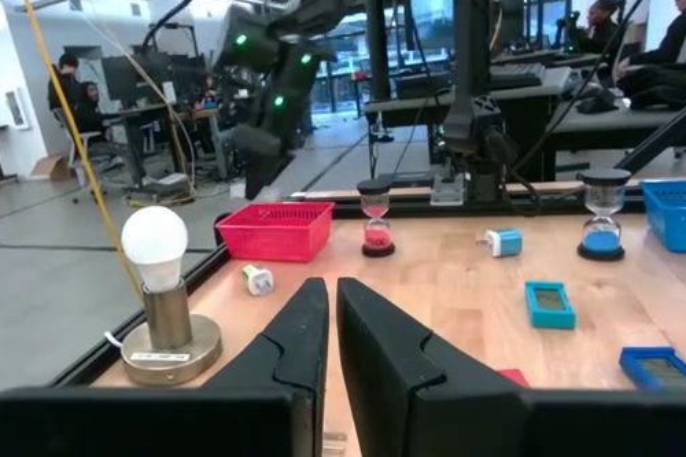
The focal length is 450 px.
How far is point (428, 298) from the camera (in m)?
0.485
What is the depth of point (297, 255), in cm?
62.6
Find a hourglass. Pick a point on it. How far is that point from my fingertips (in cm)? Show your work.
Where the fingertips would meet: pixel (327, 292), depth ≈ 11.0 cm
Hourglass: pixel (604, 181), depth ≈ 48.9 cm
Ahead = object depth - fingertip depth = 48.9 - 11.0 = 37.9 cm
Right of the fingertips ≈ 34.3 cm
Down from the fingertips ≈ -5.6 cm
Distance = √(ahead² + right² + down²) = √(37.9² + 34.3² + (-5.6)²) = 51.4 cm
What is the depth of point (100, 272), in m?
2.909
